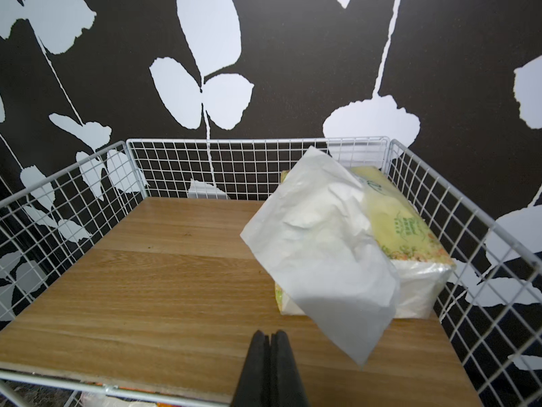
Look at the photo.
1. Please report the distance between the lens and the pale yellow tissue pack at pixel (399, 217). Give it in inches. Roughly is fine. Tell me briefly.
5 inches or so.
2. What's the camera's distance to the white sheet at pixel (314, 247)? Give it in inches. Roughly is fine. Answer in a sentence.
The white sheet at pixel (314, 247) sits about 5 inches away.
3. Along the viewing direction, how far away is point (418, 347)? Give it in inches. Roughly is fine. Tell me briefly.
Looks like 5 inches.
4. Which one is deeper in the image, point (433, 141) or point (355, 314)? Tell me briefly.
Point (433, 141).
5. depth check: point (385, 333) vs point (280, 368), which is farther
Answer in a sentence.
Point (385, 333) sits farther back.
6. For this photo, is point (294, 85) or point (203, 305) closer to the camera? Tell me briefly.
Point (203, 305), it seems.
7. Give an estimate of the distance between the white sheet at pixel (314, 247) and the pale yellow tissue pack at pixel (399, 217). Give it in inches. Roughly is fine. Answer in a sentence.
It comes to 2 inches.
